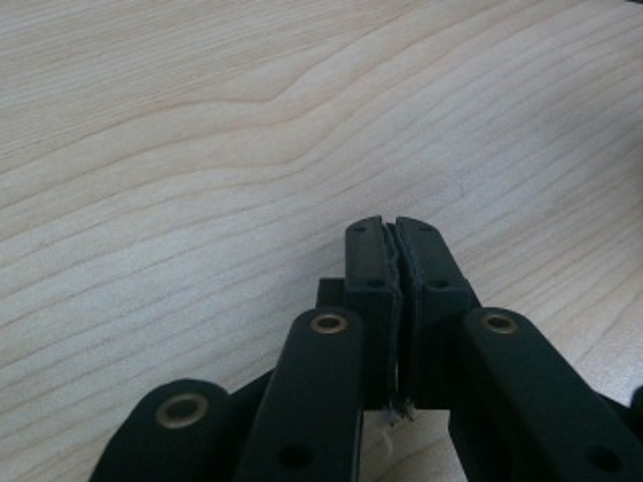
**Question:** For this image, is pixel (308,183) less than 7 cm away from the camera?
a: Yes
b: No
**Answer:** b

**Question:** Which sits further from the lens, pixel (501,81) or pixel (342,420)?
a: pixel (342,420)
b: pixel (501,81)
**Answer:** b

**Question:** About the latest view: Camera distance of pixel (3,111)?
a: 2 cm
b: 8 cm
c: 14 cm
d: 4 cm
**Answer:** c

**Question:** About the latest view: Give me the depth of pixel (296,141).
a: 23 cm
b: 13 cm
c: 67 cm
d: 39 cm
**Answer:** b

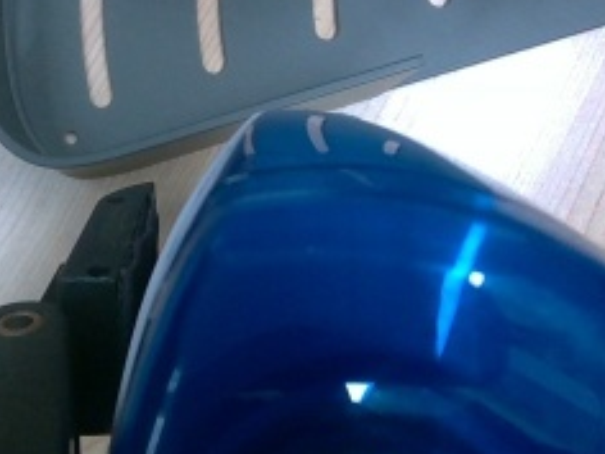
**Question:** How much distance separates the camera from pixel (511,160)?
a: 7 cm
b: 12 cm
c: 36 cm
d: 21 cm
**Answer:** d

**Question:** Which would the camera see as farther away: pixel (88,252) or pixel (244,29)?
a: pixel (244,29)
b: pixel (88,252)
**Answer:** a

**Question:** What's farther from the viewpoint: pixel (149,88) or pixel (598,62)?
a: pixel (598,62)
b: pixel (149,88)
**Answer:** a

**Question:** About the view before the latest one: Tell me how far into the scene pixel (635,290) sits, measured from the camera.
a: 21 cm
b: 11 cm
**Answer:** b

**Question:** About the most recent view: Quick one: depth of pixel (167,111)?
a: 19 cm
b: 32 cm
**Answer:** a

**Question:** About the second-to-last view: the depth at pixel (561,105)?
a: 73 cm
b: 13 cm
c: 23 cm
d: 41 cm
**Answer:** b

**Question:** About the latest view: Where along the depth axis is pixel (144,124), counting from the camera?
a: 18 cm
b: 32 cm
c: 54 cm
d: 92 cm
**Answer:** a

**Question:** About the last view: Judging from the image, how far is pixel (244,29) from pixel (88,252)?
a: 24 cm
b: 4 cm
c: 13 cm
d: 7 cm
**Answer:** c

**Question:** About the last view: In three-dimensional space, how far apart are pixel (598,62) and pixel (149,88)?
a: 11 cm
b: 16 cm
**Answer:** b

